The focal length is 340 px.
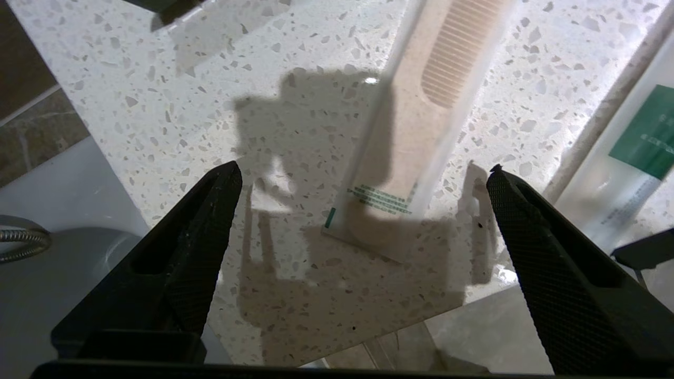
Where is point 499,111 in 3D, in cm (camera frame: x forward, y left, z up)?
(13.6, -6.5, 3.3)

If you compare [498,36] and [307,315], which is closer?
[498,36]

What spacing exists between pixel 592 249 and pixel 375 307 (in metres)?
0.094

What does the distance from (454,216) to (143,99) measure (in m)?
0.145

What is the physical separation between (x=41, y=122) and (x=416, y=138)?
1.683 ft

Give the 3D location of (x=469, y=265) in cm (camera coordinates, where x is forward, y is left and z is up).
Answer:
(15.2, -5.9, -3.1)

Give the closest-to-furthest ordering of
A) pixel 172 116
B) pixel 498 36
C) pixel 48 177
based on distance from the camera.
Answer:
pixel 498 36, pixel 172 116, pixel 48 177

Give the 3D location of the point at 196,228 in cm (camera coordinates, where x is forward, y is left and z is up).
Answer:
(10.1, 4.1, -1.0)

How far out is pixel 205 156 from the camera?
154mm

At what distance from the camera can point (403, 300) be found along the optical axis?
15.9cm

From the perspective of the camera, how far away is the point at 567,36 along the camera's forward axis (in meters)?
0.126

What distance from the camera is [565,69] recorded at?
5.08 inches

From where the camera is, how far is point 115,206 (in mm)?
421

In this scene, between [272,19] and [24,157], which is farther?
[24,157]

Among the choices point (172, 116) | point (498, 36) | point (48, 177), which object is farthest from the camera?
point (48, 177)

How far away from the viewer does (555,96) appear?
0.432ft

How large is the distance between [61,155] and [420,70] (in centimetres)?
46.8

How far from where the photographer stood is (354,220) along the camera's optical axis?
151 millimetres

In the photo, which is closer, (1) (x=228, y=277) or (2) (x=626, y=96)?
(2) (x=626, y=96)

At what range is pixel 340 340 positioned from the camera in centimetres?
16.9

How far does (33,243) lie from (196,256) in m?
0.505

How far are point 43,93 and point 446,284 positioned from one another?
0.524 meters

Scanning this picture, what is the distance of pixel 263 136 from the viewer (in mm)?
149
